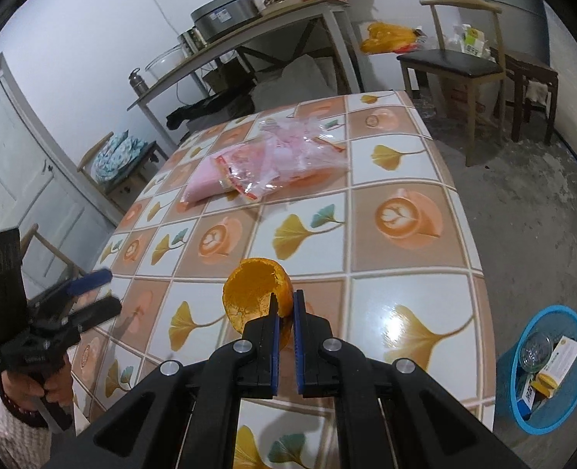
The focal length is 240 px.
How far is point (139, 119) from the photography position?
4.669 ft

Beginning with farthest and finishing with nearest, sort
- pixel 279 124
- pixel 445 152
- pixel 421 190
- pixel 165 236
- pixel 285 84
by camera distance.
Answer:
pixel 285 84, pixel 445 152, pixel 165 236, pixel 279 124, pixel 421 190

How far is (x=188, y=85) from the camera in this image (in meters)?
1.401

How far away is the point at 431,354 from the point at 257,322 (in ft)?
0.368

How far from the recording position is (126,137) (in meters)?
1.325

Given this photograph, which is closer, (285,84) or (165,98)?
(285,84)

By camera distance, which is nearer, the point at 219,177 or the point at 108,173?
the point at 219,177

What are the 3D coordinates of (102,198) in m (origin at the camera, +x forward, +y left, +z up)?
(1.369, 1.392, 0.284)

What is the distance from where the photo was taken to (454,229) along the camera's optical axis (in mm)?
165

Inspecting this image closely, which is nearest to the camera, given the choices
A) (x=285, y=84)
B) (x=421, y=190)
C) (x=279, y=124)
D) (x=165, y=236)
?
(x=421, y=190)

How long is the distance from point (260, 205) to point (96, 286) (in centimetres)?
21.9

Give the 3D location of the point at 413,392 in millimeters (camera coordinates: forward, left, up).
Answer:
(51, -37, -46)

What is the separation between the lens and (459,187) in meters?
0.722

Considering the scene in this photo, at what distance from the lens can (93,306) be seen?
4.97 inches

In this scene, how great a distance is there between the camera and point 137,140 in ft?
4.530

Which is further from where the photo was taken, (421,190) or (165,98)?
(165,98)

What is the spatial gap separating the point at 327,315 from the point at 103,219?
6.783 feet

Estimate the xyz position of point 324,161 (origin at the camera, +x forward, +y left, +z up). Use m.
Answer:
(0.245, -0.038, 0.078)

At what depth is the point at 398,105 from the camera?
1.034ft

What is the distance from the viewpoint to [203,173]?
32.8cm

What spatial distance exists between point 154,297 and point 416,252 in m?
0.282

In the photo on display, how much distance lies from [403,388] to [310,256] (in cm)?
15.3

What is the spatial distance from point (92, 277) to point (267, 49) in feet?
6.449
